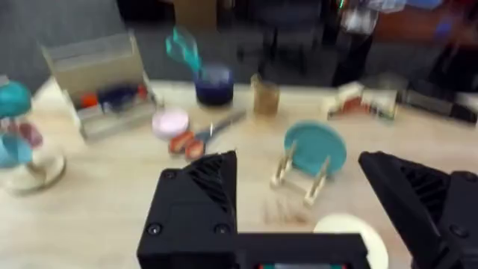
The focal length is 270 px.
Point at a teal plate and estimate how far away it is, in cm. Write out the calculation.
Position in the image: (319, 142)
Edge pixels: (296, 149), (344, 146)
Apparent size = sqrt((344 - 296)**2 + (149 - 146)**2) = 48 px
Actual size ~ 9.0 cm
Distance from the camera = focal length * actual size / apparent size = 270 * 9.0 / 48 = 50.6 cm
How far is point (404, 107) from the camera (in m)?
0.70
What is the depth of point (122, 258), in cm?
40.8
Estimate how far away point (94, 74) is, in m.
0.61
